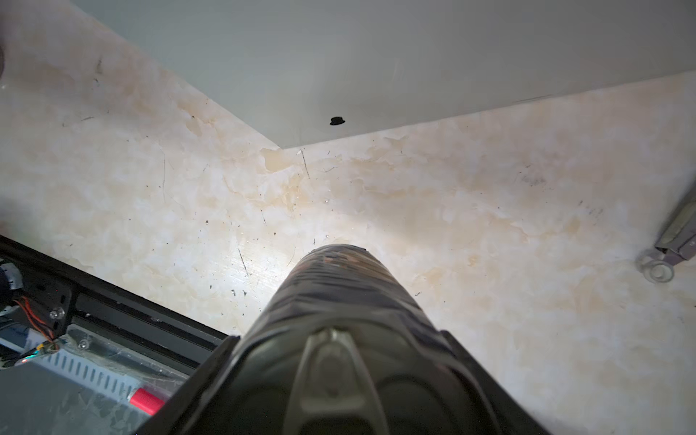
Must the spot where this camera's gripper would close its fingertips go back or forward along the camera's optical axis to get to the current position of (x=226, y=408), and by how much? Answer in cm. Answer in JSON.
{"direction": "back", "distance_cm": 3.8}

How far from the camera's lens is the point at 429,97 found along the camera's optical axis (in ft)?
0.68

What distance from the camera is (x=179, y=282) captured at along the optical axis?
0.32 metres

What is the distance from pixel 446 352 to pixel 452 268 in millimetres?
225

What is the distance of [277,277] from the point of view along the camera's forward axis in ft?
1.00

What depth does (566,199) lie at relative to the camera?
0.27m

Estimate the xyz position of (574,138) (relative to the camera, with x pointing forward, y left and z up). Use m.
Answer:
(0.271, -0.263, 0.070)

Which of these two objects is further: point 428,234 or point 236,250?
point 236,250

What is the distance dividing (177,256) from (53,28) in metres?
0.33

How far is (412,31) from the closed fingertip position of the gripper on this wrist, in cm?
13.6

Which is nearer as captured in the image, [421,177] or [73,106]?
[421,177]

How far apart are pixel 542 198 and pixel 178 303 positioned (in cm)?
45.7

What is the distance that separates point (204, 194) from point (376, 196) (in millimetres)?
216

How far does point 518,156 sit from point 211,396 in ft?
1.10

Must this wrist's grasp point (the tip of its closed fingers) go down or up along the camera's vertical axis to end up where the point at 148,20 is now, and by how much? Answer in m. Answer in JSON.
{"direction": "up", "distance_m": 0.113}

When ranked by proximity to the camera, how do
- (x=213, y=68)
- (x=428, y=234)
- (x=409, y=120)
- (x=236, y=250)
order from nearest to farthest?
1. (x=213, y=68)
2. (x=409, y=120)
3. (x=428, y=234)
4. (x=236, y=250)

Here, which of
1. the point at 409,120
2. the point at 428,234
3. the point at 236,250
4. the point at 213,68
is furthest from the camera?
the point at 236,250

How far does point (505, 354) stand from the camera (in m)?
0.28

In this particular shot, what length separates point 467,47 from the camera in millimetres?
139

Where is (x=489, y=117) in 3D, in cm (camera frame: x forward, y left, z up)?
(27.8, -17.3, 9.5)

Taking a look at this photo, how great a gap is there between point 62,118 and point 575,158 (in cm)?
63.7

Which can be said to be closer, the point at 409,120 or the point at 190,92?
the point at 409,120

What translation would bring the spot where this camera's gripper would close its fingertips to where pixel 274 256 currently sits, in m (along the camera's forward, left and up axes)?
(0.209, 0.078, -0.008)

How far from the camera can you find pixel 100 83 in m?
0.32

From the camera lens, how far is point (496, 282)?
0.924 ft

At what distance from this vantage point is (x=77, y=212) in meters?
0.33

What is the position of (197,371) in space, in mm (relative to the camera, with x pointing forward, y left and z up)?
(74, 43, -47)
